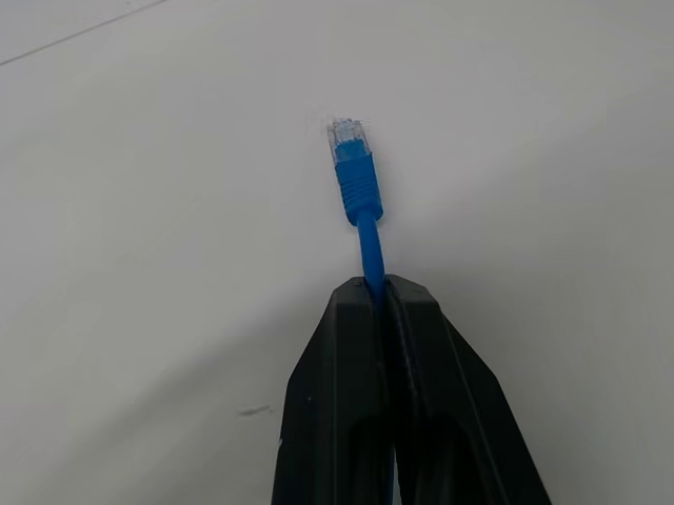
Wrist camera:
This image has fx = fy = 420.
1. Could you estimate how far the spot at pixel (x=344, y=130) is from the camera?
About 128 mm from the camera.
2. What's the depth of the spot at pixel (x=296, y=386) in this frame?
67 mm.
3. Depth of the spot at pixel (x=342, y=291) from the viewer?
83 mm from the camera.
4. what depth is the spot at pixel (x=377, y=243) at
97 mm or so.
